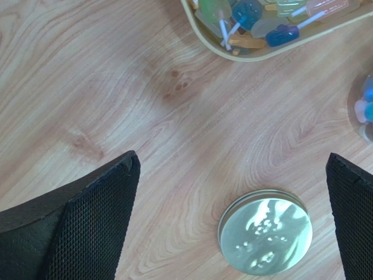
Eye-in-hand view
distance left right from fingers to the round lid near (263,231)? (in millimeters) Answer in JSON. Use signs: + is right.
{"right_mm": 27}
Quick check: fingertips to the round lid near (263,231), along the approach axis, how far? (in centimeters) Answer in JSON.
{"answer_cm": 3.4}
